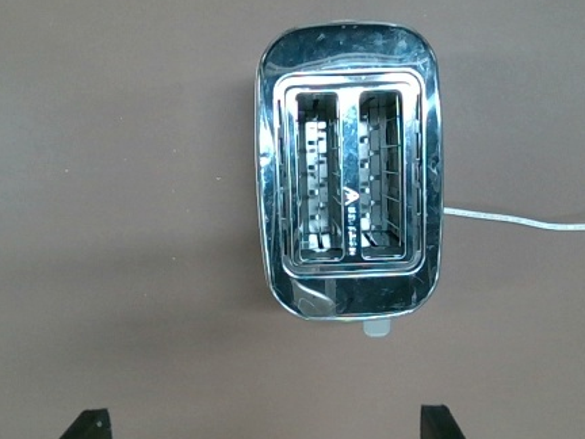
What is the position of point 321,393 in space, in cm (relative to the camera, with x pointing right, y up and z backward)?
(3.6, -21.4, -64.2)

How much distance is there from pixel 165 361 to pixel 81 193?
226mm

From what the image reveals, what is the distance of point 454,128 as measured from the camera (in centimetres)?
60.1

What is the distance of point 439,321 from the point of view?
627 mm

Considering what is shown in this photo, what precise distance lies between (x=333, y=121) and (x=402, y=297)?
16.1cm

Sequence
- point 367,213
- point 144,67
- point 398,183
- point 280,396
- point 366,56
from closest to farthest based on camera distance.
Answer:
point 366,56, point 398,183, point 367,213, point 144,67, point 280,396

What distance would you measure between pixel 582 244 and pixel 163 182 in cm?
50.1

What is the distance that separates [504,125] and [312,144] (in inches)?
9.93

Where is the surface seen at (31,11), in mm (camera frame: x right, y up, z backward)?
(-297, 237, -601)

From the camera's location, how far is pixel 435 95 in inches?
16.66

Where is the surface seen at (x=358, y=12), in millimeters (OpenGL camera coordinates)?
(74, 233, -590)

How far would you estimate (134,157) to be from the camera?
615 millimetres

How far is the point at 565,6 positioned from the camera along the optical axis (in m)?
0.58

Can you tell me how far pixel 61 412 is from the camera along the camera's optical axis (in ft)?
2.15

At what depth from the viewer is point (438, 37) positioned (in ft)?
1.94

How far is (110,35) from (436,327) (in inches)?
20.15

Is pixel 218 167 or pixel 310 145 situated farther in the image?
pixel 218 167

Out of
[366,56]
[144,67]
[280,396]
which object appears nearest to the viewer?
[366,56]

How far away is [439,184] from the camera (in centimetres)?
43.4

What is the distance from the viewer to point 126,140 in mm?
613

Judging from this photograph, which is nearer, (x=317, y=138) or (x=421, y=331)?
(x=317, y=138)

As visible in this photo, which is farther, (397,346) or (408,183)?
(397,346)

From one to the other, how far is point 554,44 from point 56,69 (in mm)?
570
